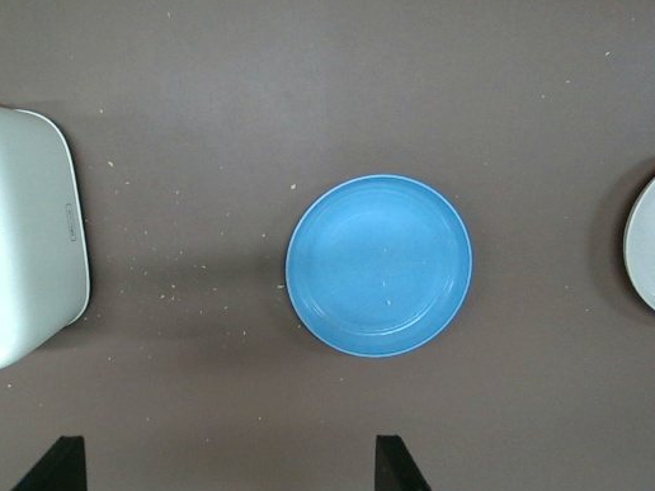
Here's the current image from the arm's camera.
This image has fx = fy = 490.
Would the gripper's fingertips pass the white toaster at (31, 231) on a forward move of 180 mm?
No.
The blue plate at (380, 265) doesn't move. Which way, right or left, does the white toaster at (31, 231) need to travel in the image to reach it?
right
